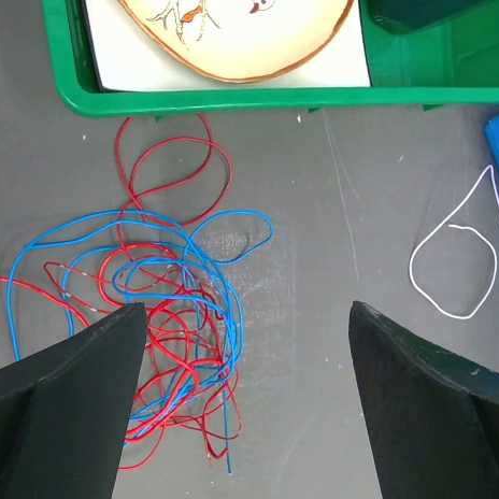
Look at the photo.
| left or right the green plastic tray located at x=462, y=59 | right |
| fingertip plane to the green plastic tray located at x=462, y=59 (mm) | 312 |
